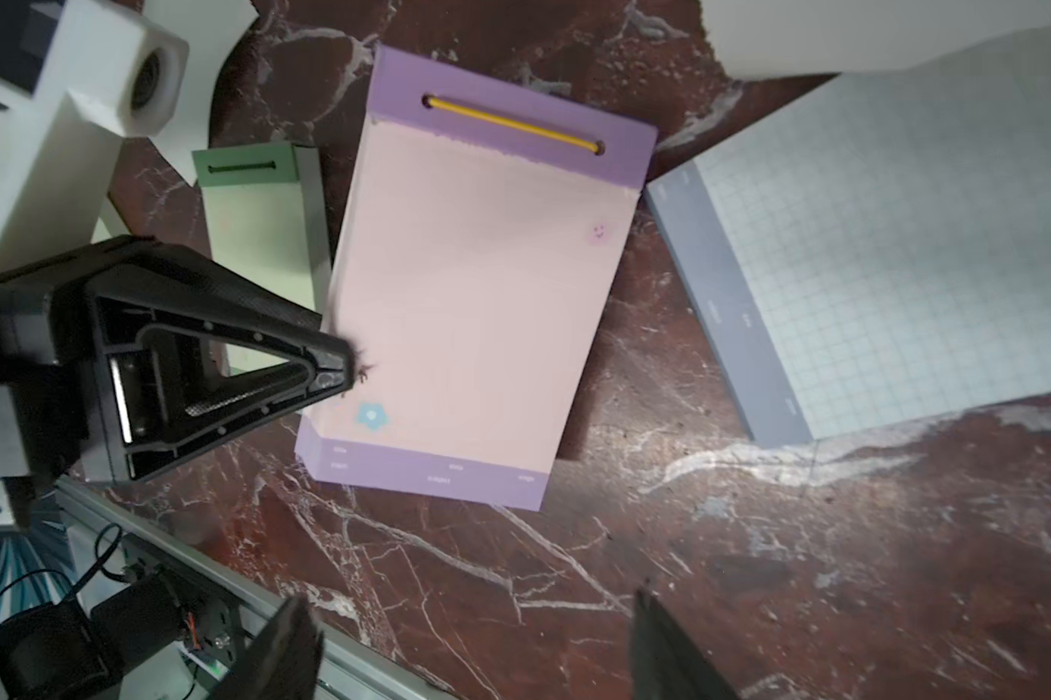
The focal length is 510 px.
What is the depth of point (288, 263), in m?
0.277
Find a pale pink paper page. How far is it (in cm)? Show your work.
Location: (481, 244)
Opposite edges: (421, 451), (504, 153)
Size in the image = √((504 − 421)² + (451 − 153)²) = 309 px
Real size ≈ 10.9 cm
Distance = focal length × real size / size in the image = 510 × 10.9 / 309 = 18.0 cm
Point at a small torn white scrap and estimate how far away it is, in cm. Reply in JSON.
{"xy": [199, 4], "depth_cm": 29.1}
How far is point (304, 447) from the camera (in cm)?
20.2
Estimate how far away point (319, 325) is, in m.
0.190
